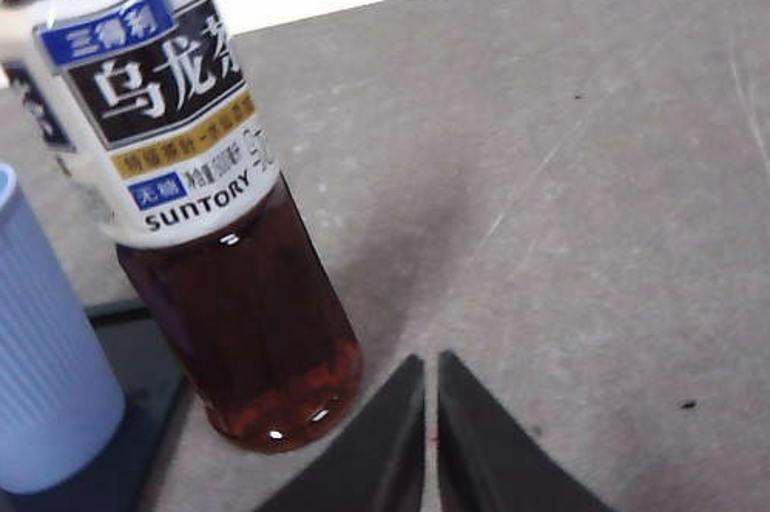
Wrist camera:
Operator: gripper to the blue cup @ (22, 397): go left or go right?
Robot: Left
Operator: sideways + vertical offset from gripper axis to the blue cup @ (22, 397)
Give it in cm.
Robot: 14.5 cm left; 8.0 cm down
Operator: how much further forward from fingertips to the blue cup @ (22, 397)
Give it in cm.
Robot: 10.4 cm
